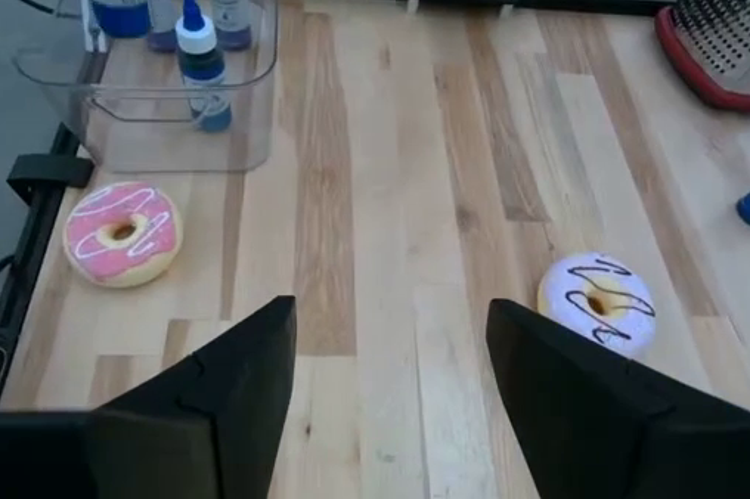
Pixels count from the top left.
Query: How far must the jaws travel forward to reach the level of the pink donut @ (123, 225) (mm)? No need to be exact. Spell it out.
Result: two hundred forty millimetres
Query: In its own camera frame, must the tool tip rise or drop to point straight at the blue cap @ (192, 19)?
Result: up
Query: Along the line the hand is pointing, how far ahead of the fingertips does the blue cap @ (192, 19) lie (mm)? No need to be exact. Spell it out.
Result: two hundred seventy-five millimetres
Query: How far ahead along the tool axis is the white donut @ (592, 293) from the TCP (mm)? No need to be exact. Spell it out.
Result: two hundred eighteen millimetres
